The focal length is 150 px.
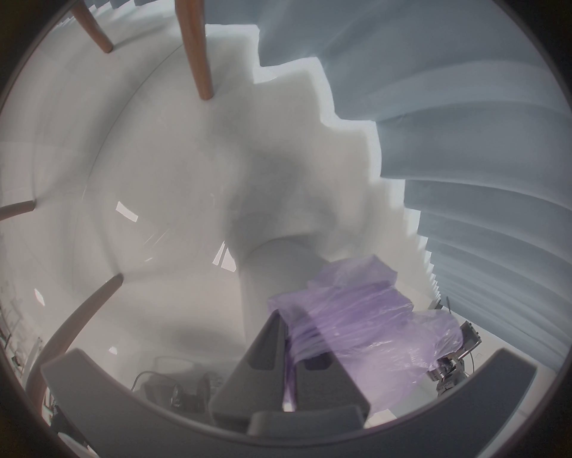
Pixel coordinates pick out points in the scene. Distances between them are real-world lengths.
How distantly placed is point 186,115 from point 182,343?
545 mm

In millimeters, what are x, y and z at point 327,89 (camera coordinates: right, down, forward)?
(102, -339, 285)

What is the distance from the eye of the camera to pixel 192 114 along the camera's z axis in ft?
0.706

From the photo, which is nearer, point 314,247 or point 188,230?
point 188,230

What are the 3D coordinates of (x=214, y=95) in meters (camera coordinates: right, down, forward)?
(-0.134, -0.255, 0.217)

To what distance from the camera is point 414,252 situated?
631 millimetres

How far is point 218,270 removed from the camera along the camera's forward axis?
31.2 cm

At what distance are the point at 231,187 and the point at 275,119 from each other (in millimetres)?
166

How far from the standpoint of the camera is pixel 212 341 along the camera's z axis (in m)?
0.351

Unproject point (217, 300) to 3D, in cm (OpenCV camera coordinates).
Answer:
(-16.2, 16.8, 32.8)

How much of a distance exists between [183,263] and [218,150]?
23.6cm

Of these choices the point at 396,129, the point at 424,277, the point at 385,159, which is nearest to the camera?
the point at 396,129

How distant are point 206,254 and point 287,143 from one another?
0.284 meters

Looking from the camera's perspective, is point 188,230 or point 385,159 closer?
point 188,230

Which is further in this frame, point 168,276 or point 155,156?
point 168,276

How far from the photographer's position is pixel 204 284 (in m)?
0.309

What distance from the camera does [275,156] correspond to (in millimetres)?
296

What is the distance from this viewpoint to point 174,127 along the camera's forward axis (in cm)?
21.0

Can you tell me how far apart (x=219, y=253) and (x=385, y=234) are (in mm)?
532

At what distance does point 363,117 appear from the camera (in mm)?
281

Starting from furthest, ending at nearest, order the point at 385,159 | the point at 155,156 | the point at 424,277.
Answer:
1. the point at 424,277
2. the point at 385,159
3. the point at 155,156

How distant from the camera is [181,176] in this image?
0.790 ft

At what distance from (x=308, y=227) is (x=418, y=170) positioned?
29.4 cm
